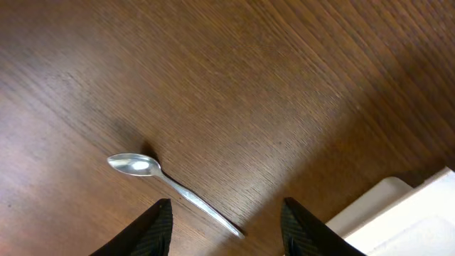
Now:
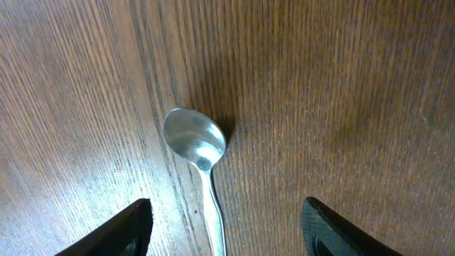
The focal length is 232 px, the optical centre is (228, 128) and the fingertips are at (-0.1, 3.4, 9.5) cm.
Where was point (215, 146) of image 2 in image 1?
[148, 162]
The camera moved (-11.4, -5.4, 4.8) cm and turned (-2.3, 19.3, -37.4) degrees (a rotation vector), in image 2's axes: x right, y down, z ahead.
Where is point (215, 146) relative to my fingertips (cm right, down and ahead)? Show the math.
Same point in image 1: (148, 162)
Lens distortion: small
Corrected for the turn = (148, 162) rotated by (2.3, -19.3, 37.4) degrees = (48, 64)
Disparity in x = 48 - 215 = -167 px
Pixels from centre = 48 - 228 = -180 px
Depth = (focal length * move right - pixels from centre * move ahead) / disparity = (232 * (-11.4) - (-180) * 4.8) / (-167) = (-2644.8 - (-864)) / (-167) = -1780.8 / (-167) = 10.7 cm
Right of the camera = (x - centre x) * depth / focal length = (215 - 228) * 10.7 / 232 = -0.6 cm
Down from the camera = (y - centre y) * depth / focal length = (146 - 128) * 10.7 / 232 = 0.8 cm
Offset = (right, down, depth) - fingertips = (-0.6, 0.8, 10.7) - (-0.1, 3.4, 9.5) = (-0.5, -2.6, 1.2) cm
If I closed now, would that point be between the fingertips? no
